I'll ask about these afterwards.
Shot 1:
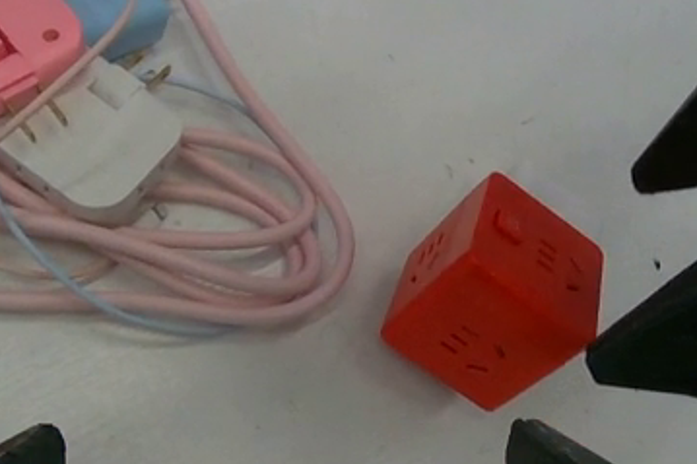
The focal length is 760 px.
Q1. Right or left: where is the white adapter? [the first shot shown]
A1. left

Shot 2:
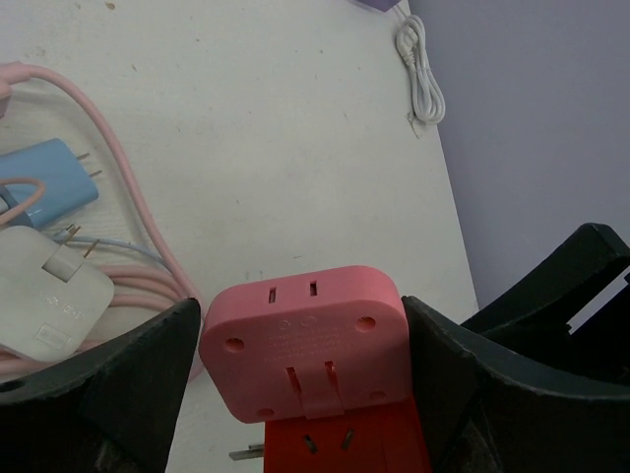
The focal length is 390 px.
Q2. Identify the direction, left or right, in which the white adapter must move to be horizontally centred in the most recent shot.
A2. right

